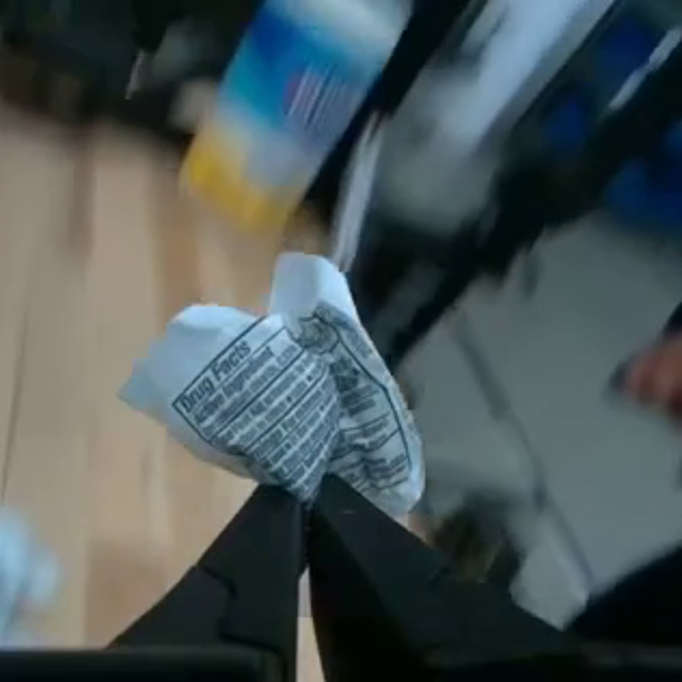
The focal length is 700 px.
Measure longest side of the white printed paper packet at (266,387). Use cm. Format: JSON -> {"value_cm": 4.8}
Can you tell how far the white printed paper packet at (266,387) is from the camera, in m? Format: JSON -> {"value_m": 0.107}
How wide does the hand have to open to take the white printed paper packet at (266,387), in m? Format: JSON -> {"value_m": 0.031}
